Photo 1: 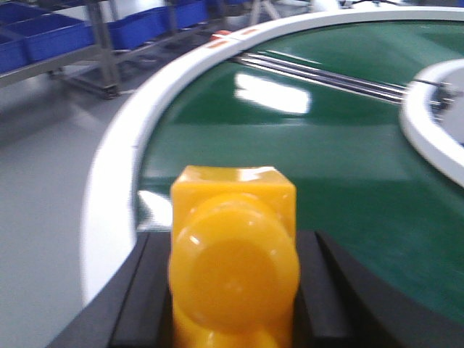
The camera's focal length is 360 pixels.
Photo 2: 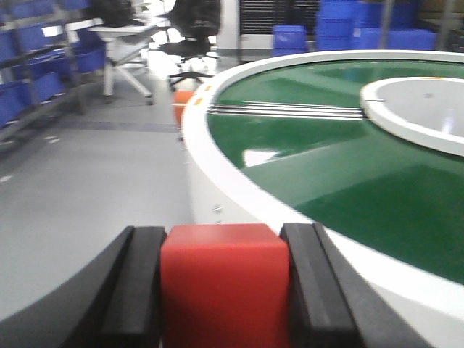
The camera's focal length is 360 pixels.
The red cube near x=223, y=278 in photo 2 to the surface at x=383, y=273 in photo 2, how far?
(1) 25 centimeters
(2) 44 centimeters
(2) 44 centimeters
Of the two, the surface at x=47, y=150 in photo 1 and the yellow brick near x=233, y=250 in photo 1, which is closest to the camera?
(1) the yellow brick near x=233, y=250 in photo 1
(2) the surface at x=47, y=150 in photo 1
(1) the yellow brick near x=233, y=250 in photo 1
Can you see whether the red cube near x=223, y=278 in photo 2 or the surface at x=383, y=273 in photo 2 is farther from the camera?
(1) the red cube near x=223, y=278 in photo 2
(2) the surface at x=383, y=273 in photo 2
(2) the surface at x=383, y=273 in photo 2
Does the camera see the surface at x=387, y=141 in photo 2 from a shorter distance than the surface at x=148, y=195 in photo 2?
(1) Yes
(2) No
(1) Yes
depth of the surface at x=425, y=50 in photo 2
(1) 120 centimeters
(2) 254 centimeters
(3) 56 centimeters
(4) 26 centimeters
(2) 254 centimeters
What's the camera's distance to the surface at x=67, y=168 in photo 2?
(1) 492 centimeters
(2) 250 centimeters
(2) 250 centimeters
